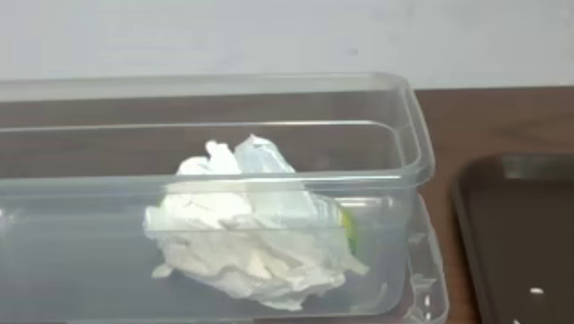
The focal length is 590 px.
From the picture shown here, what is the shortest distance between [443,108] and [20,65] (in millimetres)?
433

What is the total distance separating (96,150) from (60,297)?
0.392 feet

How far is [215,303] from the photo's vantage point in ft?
1.085

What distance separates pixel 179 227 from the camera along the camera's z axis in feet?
0.942

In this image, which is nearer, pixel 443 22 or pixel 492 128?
pixel 492 128

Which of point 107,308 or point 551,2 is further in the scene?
point 551,2

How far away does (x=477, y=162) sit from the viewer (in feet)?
1.459

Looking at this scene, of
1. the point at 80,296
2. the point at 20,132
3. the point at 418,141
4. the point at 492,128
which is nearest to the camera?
the point at 418,141

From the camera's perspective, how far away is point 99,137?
1.344ft

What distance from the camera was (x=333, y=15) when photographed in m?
0.579

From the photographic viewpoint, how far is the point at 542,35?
1.878 feet

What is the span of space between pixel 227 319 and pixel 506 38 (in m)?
0.415

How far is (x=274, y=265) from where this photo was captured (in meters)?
0.328

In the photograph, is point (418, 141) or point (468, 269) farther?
point (468, 269)

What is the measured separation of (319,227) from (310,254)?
25 millimetres

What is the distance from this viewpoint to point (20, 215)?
287mm

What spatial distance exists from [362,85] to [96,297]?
0.204 meters

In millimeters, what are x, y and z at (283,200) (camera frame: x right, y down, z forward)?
(-1, 19, 279)

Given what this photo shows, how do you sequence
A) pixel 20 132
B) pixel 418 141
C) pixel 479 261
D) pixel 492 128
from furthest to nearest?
pixel 492 128 > pixel 20 132 > pixel 479 261 > pixel 418 141

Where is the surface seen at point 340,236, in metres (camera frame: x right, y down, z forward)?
(0.028, 0.038, 0.296)

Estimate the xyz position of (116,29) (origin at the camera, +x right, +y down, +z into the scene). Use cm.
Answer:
(-16.8, -13.0, 60.0)

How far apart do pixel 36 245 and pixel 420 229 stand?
0.232 m

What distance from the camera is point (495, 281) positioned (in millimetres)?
344
